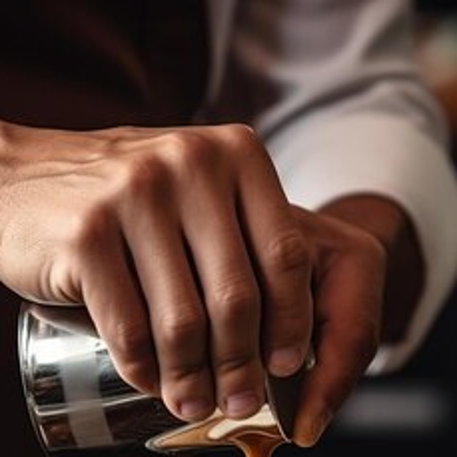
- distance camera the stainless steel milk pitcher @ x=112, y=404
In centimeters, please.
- 120.1 centimeters
